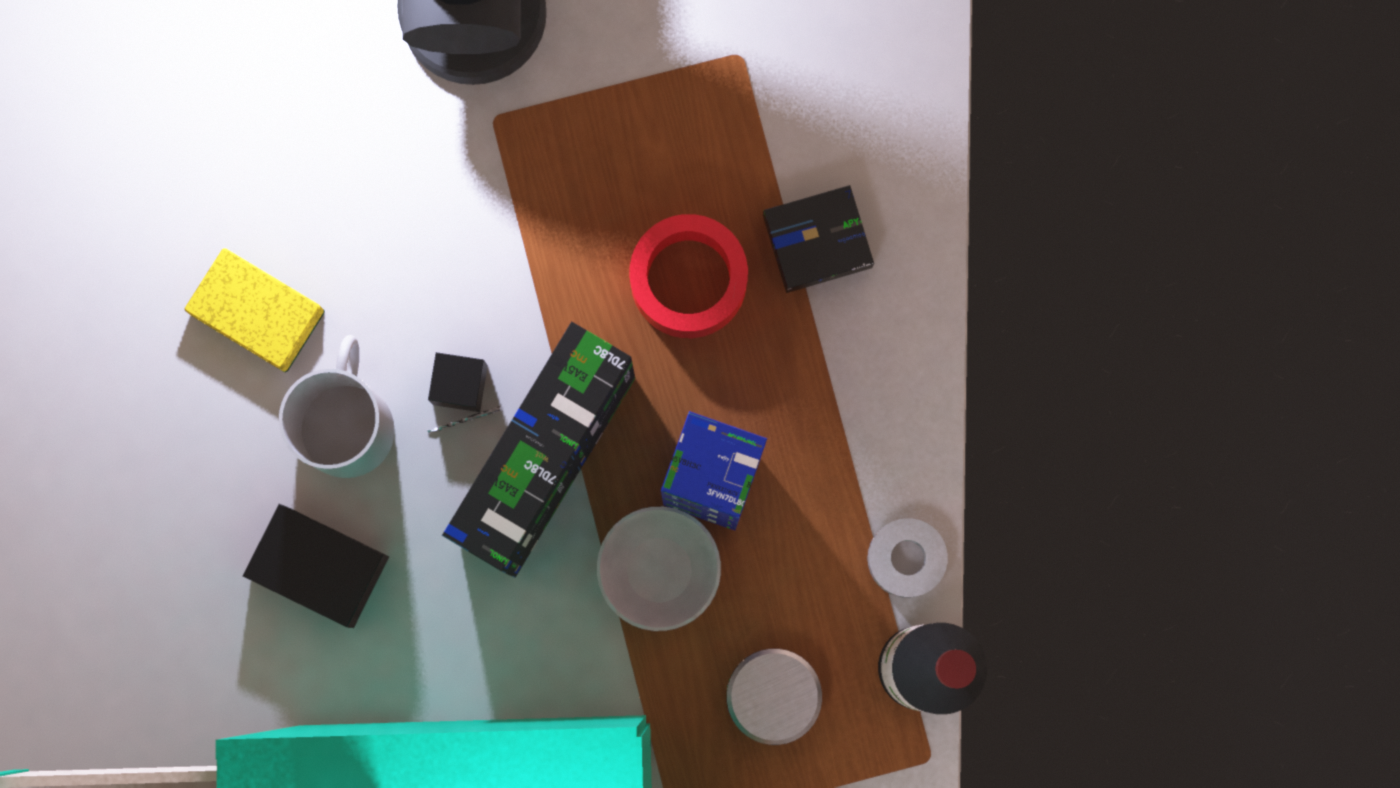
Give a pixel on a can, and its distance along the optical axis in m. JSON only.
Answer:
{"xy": [774, 696], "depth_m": 2.106}

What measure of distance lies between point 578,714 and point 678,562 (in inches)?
6.47

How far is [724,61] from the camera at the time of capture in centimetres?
220.6

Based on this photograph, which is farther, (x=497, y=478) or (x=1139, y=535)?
(x=1139, y=535)

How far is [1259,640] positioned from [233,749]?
1.48 m

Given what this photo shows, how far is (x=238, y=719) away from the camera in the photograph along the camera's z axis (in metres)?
2.14

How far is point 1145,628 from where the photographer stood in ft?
9.27

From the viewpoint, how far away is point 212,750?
213.5 cm

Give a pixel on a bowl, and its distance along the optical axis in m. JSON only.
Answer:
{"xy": [658, 568], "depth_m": 2.149}

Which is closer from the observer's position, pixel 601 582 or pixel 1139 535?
pixel 601 582

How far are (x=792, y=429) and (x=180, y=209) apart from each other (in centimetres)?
60.2

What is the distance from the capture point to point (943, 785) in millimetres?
2134

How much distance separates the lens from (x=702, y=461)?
6.468 ft

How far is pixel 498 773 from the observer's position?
1.75 m

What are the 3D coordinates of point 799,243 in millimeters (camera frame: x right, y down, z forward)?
(91, -137, 2160)

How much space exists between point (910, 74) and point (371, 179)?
511 mm

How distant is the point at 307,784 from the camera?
175.2 cm

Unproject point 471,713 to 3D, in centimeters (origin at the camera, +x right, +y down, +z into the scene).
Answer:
(-20.7, 28.9, 214.0)

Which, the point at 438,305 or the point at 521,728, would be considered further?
the point at 438,305
